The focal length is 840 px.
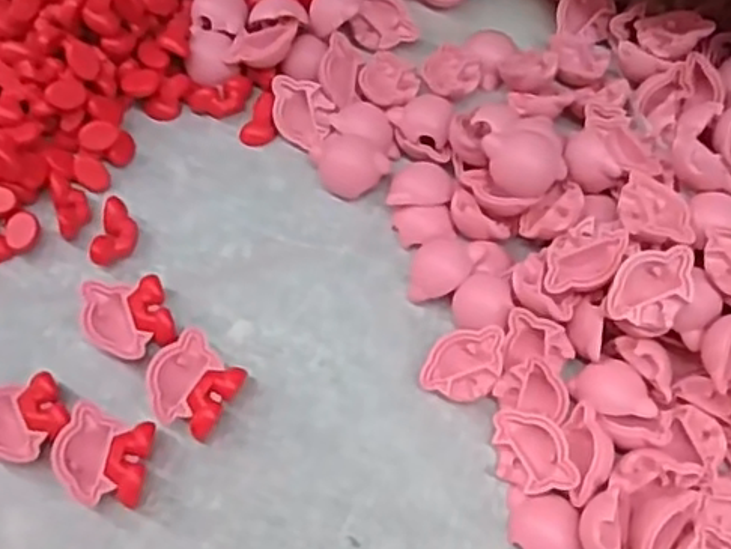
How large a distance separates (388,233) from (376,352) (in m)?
0.059

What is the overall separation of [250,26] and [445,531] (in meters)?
0.254

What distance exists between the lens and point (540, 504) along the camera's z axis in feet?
1.027

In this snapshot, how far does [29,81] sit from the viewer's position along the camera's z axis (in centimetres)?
38.6

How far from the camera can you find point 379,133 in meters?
0.394

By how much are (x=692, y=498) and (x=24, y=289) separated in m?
0.284

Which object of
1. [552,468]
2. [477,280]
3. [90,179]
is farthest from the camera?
[90,179]

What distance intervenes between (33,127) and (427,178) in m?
0.180

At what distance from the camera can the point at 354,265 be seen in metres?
0.370

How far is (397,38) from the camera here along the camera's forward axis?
0.413 metres

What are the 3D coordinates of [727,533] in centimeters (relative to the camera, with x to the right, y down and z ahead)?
(13.2, 9.5, 29.9)

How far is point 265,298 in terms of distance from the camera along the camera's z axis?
364 millimetres

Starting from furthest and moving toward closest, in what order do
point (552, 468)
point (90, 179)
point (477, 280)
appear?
point (90, 179), point (477, 280), point (552, 468)

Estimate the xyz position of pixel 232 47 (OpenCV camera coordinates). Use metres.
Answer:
(-0.065, -0.111, 0.412)

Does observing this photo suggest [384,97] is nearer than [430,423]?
No

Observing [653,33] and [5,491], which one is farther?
[653,33]

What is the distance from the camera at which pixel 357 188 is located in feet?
1.278

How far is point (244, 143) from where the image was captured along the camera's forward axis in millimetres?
408

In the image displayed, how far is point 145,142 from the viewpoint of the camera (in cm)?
41.0

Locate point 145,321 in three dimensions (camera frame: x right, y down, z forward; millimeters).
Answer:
(-88, 19, 343)

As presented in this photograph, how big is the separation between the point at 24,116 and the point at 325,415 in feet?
0.639

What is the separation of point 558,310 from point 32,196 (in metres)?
0.236

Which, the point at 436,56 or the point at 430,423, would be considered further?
the point at 436,56
